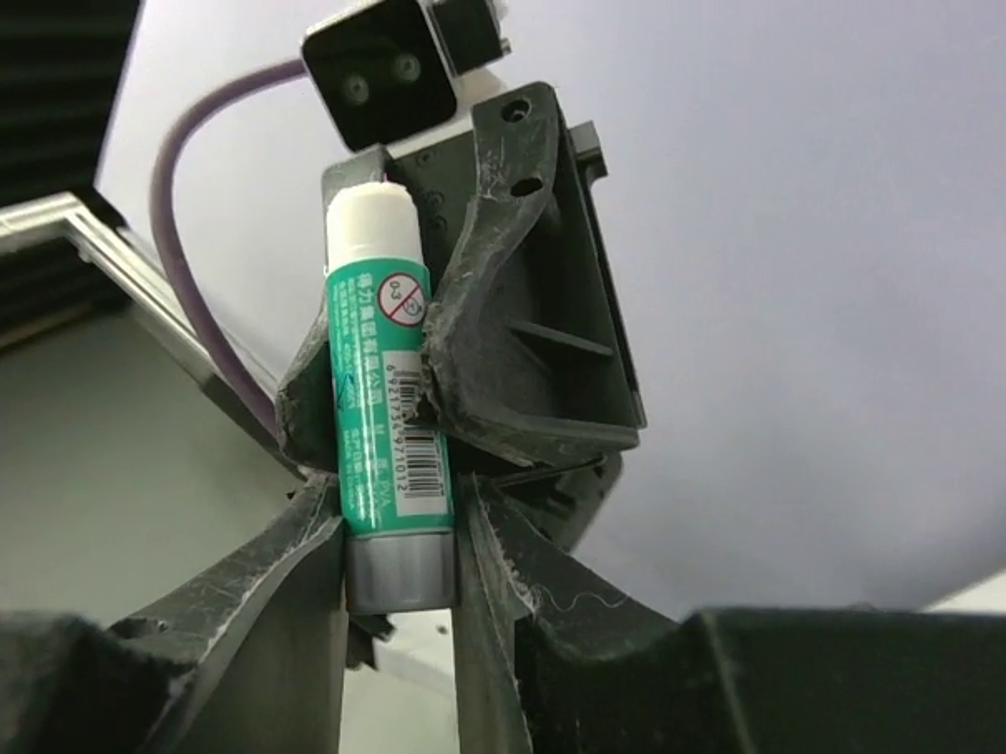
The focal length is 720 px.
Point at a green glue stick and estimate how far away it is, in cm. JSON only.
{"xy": [394, 469], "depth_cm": 11.7}
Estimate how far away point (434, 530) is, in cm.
11.7
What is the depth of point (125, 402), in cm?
381.5
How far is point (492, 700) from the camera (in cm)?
8.1
